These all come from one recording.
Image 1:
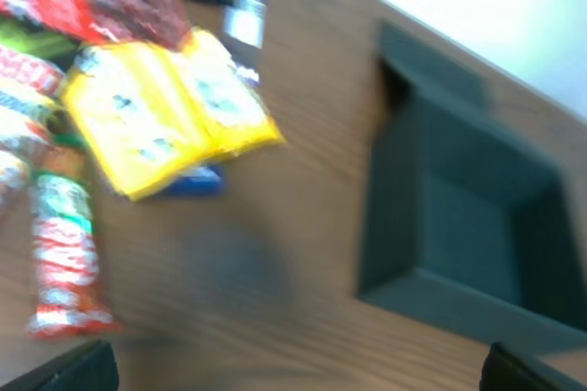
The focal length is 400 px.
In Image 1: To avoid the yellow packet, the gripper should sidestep right.
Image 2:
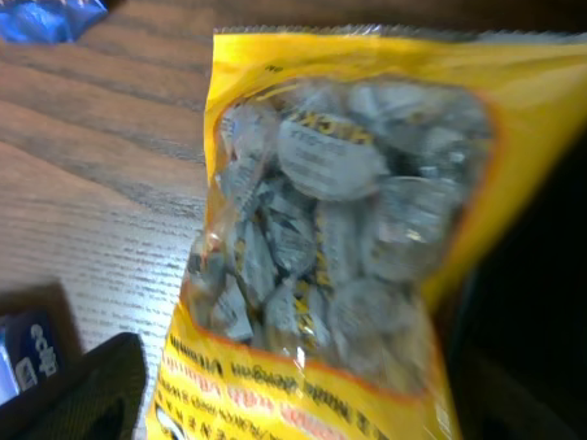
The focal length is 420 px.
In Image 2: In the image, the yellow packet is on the right.
